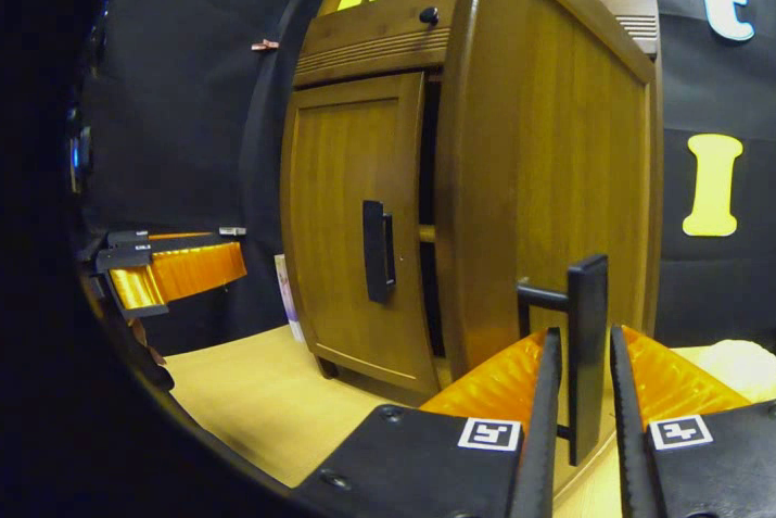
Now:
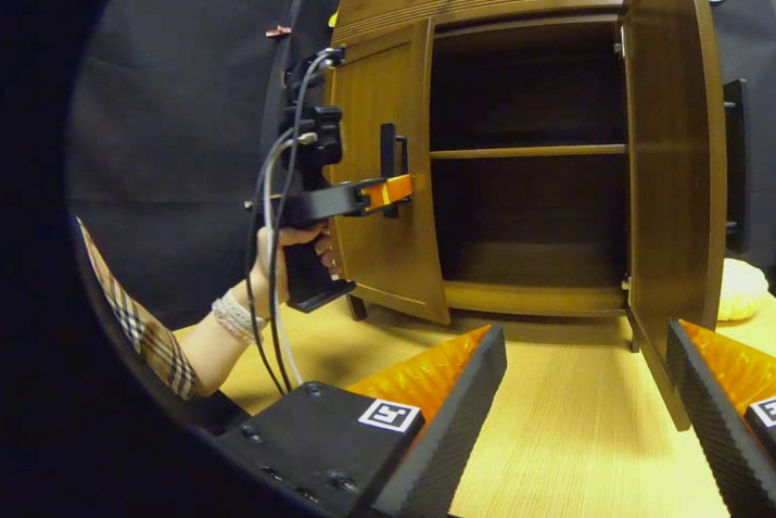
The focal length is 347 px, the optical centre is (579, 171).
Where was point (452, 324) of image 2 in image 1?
hidden
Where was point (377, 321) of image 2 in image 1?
[347, 387]
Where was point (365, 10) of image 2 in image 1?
[334, 38]
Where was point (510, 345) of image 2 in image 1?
hidden
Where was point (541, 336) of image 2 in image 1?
hidden
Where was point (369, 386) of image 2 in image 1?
on the gripper
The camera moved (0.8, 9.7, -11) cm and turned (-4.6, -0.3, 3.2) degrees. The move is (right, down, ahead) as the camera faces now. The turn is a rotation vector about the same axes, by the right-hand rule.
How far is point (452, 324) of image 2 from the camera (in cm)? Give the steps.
Same point in image 1: hidden, so can't triangulate
Estimated depth ≈ 58.8 cm
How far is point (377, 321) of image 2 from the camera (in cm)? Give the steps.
Same point in image 1: (347, 387)
Lens distortion: too large to triangulate
Estimated depth ≈ 56.2 cm
